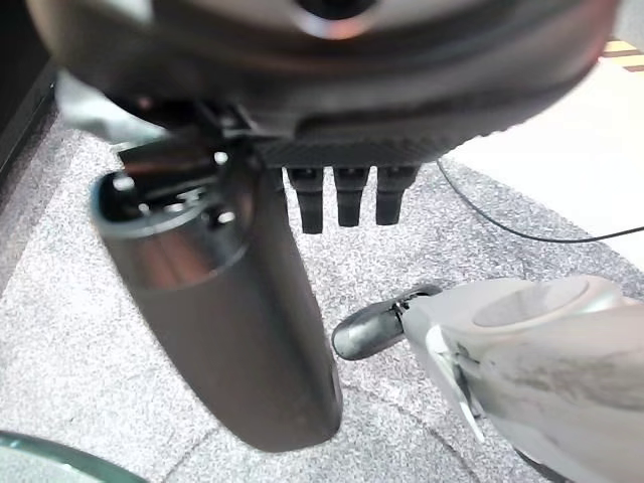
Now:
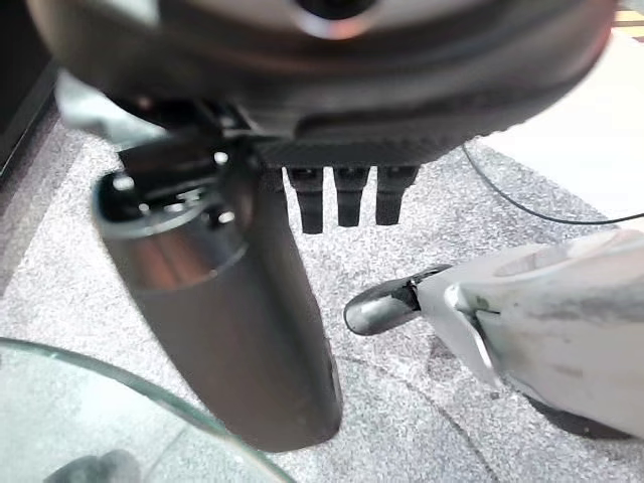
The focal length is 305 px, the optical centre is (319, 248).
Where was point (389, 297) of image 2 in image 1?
[376, 320]
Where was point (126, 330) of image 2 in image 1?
[109, 369]
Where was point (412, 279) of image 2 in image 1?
[397, 301]
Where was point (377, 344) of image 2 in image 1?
[367, 368]
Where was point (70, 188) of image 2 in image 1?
[49, 225]
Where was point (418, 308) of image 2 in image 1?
[404, 332]
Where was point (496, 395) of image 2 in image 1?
hidden
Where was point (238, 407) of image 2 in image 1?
on the gripper
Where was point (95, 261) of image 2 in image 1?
[75, 298]
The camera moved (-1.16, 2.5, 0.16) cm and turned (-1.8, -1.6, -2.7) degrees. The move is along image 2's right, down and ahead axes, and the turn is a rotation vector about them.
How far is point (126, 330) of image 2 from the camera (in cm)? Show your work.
Match in image 1: (109, 369)
Lens distortion: small
Corrected for the turn = (109, 369) rotated by (1.8, 1.6, 2.7) degrees = (119, 346)
Parallax in y = 346 − 330 = 16 px
Pixels from centre = 346 − 248 = 98 px
Depth = (focal length × move down − pixels from centre × move ahead) / parallax = (305 × 2.5 − 98 × 0.16) / 16 = (762.5 − 15.68) / 16 = 746.82 / 16 = 46.7 cm
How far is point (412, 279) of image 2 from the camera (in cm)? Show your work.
Match in image 1: (397, 301)
Lens distortion: small
Corrected for the turn = (397, 301) rotated by (1.8, 1.6, 2.7) degrees = (403, 295)
Parallax in y = 295 − 279 = 16 px
Pixels from centre = 295 − 248 = 47 px
Depth = (focal length × move down − pixels from centre × move ahead) / parallax = (305 × 2.5 − 47 × 0.16) / 16 = (762.5 − 7.52) / 16 = 754.98 / 16 = 47.2 cm
